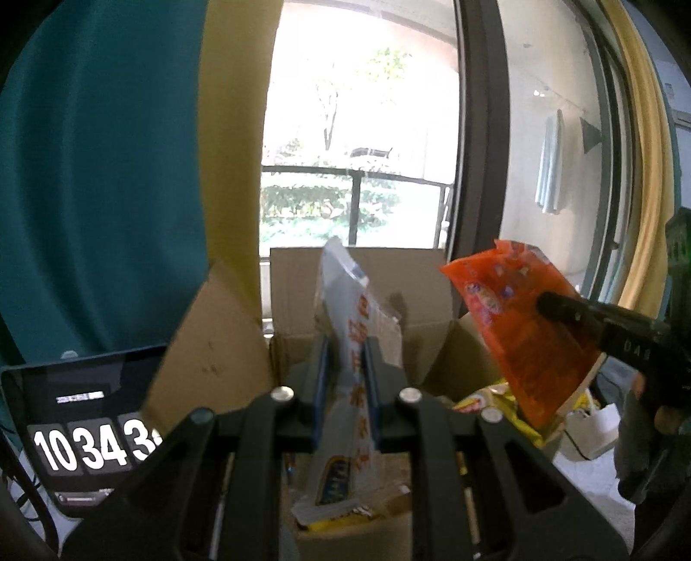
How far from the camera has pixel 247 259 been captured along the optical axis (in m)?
0.242

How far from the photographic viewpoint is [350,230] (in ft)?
6.010

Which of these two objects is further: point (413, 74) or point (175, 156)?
point (413, 74)

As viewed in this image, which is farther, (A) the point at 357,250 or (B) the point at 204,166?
(A) the point at 357,250

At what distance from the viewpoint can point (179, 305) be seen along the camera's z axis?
7.07 inches

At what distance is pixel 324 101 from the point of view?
4.801 ft

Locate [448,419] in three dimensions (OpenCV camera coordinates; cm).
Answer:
(3.2, 4.2, 6.8)

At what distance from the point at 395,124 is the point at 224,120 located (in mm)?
1908

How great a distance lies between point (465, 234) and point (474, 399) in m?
0.260

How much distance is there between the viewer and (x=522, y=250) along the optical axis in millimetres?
179

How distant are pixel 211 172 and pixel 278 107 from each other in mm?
1588

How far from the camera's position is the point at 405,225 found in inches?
79.42

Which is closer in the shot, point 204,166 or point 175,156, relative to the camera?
point 175,156

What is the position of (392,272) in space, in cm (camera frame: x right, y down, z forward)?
(6.9, -0.9, 36.3)

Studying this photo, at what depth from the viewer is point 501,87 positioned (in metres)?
0.285

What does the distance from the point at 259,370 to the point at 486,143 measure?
1.390 ft

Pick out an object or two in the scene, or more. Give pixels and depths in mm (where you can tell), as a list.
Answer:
- open cardboard box (414, 277): 370 mm
- clock display (81, 439)
- white snack packet (353, 345): 113 mm

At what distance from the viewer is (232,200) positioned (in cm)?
20.2
